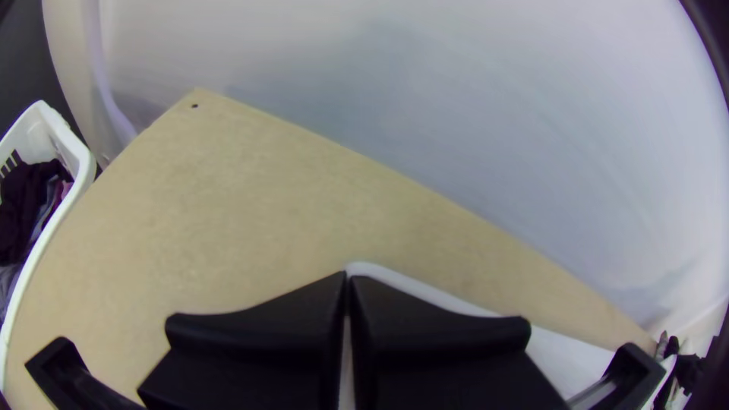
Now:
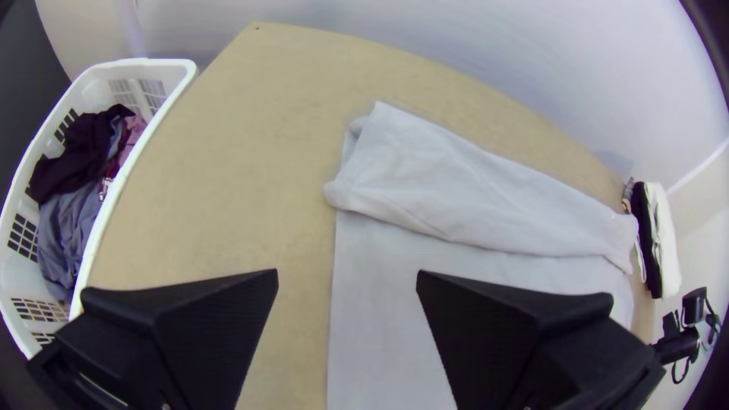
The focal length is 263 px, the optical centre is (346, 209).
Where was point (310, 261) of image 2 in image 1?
out of view
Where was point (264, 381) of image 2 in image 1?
out of view
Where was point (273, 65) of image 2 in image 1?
[173, 225]
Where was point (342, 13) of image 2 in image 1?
[357, 92]
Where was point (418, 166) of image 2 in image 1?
out of view
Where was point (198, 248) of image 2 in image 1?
out of view
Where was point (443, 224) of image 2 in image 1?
out of view
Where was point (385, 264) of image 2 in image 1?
out of view
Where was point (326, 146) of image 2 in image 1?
out of view
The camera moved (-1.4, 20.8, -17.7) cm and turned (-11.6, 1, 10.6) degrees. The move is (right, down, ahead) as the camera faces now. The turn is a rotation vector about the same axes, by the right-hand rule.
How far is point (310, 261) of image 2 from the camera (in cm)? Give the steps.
Match in image 1: out of view, so can't triangulate
Depth by eye ≈ 23.0 cm
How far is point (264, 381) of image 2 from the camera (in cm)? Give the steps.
Match in image 1: out of view, so can't triangulate
Depth by eye ≈ 18.2 cm
